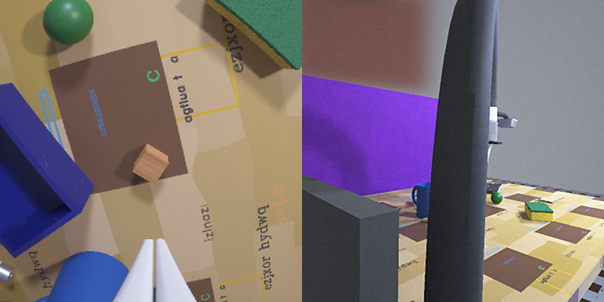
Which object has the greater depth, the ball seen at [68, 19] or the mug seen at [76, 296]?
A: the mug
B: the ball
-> A
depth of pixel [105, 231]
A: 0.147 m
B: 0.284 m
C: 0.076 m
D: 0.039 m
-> B
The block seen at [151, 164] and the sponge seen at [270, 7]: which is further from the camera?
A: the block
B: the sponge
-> A
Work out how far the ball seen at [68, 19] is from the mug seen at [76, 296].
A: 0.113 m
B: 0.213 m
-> B
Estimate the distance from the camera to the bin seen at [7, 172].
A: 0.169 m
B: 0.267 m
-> B
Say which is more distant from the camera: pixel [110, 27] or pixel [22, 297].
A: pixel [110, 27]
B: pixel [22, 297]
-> B
